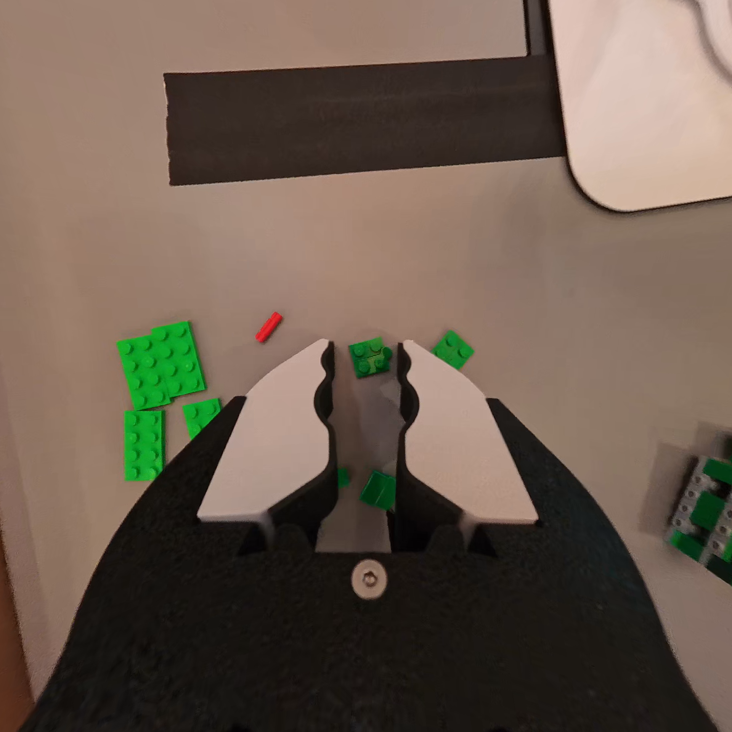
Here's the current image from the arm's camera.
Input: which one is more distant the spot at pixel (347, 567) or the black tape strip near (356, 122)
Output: Looks like the black tape strip near (356, 122).
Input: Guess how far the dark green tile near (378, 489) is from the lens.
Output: It's about 14.8 centimetres away.
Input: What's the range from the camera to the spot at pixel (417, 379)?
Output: Looks like 10.2 centimetres.
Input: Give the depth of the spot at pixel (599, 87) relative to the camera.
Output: Its depth is about 14.6 centimetres.
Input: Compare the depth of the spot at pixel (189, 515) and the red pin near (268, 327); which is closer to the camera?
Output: the spot at pixel (189, 515)
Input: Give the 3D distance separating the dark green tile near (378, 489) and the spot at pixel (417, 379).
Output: Around 7.3 centimetres.
